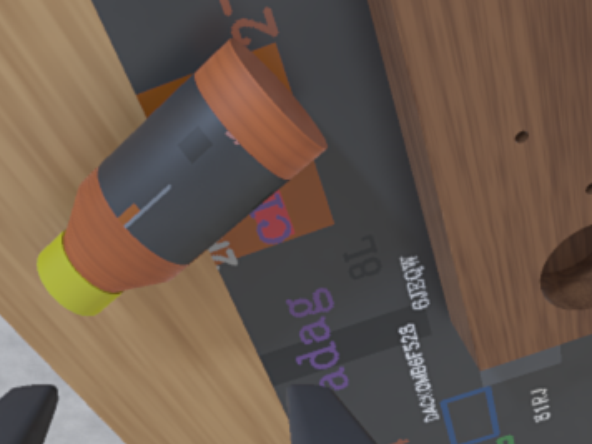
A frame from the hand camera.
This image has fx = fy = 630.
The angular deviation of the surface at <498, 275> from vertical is 90°.
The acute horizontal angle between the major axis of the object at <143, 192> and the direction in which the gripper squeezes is 43°.
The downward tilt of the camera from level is 55°.
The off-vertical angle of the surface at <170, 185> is 64°.
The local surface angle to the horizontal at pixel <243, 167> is 1°.
